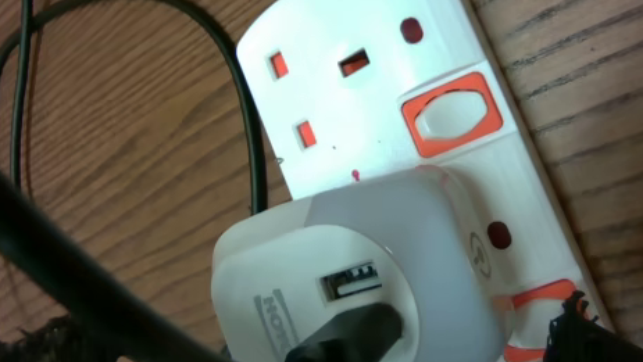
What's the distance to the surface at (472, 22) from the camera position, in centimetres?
11.3 centimetres
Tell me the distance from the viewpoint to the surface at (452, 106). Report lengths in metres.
0.110 metres
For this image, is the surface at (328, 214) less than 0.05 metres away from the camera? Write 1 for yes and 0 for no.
0
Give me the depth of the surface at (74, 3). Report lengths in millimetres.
211 millimetres
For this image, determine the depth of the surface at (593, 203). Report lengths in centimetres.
11.7 centimetres
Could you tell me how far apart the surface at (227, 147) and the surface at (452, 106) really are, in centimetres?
9.9 centimetres
